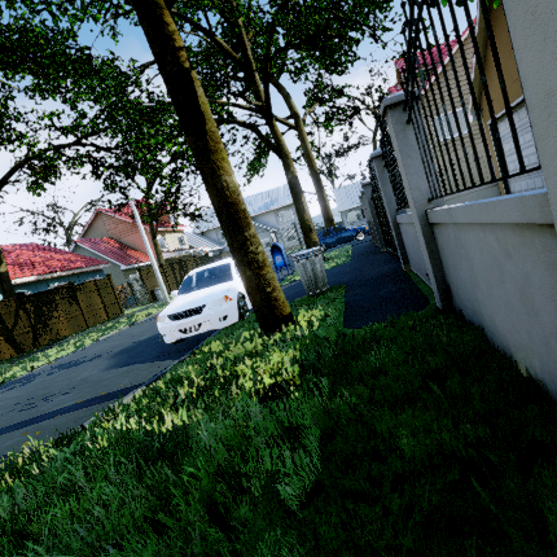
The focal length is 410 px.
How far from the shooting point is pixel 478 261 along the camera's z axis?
3044 millimetres

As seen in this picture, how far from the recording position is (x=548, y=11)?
1.12 metres

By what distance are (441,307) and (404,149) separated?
1902mm

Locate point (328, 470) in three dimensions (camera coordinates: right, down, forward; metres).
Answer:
(0.31, 1.14, 2.42)

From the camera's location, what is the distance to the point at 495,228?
246 cm

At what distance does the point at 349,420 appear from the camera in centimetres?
263

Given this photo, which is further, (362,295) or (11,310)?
(11,310)

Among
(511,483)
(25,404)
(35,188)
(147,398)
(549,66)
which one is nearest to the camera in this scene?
(549,66)

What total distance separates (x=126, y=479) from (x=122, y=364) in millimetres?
6432

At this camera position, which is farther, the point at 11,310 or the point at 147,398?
the point at 11,310

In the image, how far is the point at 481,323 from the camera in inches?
139

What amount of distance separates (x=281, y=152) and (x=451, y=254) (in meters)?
14.7

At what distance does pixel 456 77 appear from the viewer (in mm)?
2555

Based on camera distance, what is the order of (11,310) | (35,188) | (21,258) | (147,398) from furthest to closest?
(21,258) → (35,188) → (11,310) → (147,398)

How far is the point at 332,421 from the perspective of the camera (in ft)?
9.44

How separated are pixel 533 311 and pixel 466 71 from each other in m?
1.46

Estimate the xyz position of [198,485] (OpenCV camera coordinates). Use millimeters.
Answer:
(-459, 1235, 2533)

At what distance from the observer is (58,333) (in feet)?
70.6

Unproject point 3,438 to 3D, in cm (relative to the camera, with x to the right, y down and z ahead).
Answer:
(-364, 215, 603)

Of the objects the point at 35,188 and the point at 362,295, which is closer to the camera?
the point at 362,295

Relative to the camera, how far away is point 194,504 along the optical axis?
7.63 ft

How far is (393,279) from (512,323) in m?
5.17

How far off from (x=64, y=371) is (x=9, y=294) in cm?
1232
